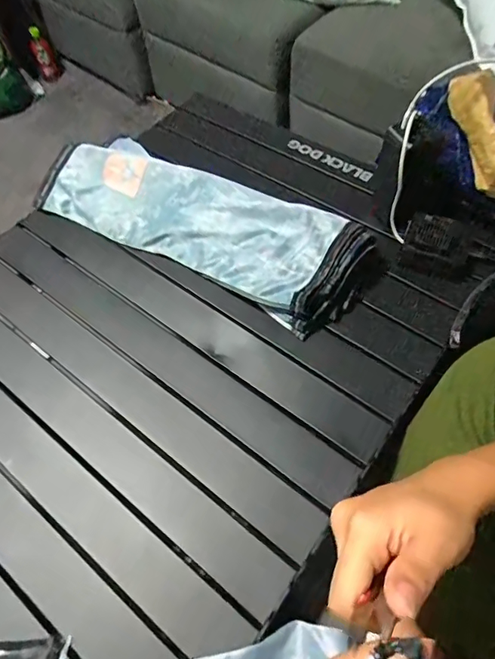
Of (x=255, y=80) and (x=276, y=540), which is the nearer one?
(x=276, y=540)

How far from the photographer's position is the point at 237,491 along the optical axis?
458 millimetres

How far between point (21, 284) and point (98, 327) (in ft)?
0.446

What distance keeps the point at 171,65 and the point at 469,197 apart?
3.566ft

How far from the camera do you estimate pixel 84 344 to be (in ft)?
1.820

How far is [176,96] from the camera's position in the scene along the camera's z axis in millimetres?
1424

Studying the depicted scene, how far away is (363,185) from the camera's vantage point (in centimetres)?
66.7

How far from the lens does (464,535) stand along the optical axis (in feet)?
0.780

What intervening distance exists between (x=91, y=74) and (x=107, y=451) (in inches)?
60.90

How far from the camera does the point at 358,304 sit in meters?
0.555

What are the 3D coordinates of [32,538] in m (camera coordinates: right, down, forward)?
(-0.212, 0.207, 0.445)

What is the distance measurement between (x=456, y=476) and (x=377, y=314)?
0.297 m

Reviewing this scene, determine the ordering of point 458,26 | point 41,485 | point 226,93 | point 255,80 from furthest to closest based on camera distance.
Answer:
point 226,93 > point 255,80 > point 458,26 > point 41,485

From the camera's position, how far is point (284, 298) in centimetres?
54.1

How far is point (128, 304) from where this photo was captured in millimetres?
589

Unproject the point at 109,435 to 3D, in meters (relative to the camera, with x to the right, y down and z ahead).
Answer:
(-0.150, 0.116, 0.493)

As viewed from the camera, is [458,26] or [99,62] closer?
[458,26]

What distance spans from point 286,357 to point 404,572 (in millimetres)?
334

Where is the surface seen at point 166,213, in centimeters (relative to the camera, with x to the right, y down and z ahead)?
(-11.4, -16.2, 63.4)

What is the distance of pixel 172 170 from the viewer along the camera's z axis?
66.2 cm

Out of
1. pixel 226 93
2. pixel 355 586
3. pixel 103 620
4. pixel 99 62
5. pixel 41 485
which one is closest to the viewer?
pixel 355 586

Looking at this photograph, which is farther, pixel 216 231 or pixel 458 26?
pixel 458 26

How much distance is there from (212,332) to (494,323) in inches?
15.25
